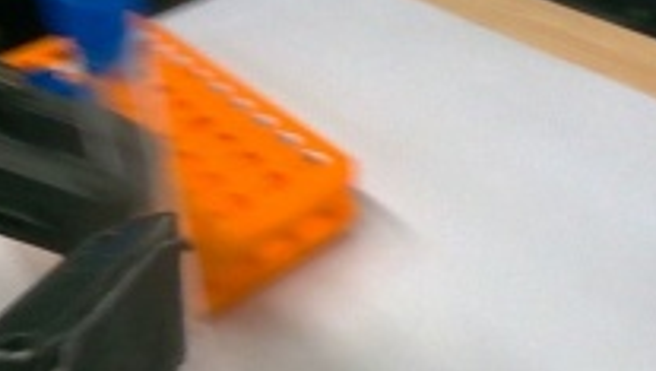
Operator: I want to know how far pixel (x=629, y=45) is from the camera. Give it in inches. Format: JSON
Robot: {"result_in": 19.8}
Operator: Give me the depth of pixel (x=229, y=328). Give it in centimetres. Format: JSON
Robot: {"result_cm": 32.2}
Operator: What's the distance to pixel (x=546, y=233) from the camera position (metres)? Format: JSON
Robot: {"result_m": 0.342}
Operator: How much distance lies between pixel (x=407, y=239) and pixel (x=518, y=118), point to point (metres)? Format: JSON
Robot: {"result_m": 0.123}
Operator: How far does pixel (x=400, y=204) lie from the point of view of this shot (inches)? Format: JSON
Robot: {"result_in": 14.6}
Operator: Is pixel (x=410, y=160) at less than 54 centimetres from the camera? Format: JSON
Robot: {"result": true}
